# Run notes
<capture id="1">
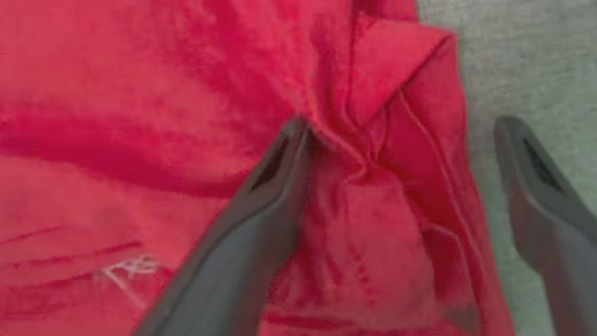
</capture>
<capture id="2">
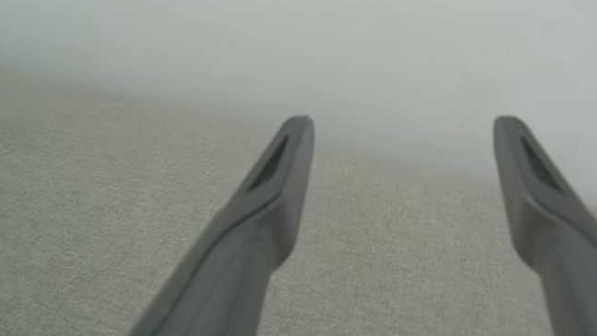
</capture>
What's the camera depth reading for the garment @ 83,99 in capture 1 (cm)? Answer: approximately 11.8 cm
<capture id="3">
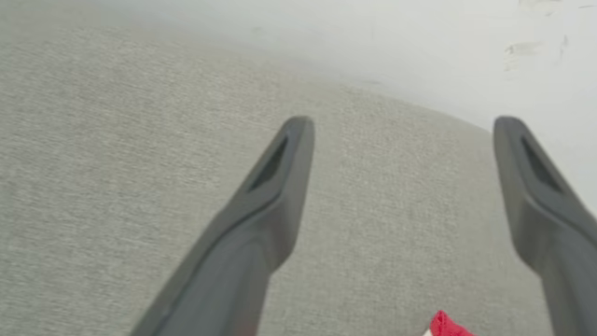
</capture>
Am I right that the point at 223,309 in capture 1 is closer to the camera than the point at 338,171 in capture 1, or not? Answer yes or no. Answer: yes
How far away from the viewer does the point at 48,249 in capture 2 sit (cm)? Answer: approximately 35.2 cm
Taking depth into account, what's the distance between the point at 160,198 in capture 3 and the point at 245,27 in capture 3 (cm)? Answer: approximately 36.3 cm
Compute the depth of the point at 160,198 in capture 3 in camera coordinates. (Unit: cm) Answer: approximately 30.9 cm
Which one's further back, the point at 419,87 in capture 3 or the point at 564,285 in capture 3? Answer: the point at 419,87 in capture 3
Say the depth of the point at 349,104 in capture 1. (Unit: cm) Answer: approximately 9.6 cm
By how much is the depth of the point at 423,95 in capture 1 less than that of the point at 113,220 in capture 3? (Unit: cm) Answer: 19.8 cm
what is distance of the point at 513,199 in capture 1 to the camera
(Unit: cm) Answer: approximately 8.2 cm
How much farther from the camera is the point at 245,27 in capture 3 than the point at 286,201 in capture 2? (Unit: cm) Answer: 52.3 cm
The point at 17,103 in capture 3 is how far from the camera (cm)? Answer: approximately 32.9 cm
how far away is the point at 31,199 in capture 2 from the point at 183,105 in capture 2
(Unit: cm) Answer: approximately 38.2 cm
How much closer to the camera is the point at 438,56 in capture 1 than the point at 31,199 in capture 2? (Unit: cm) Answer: 29.7 cm
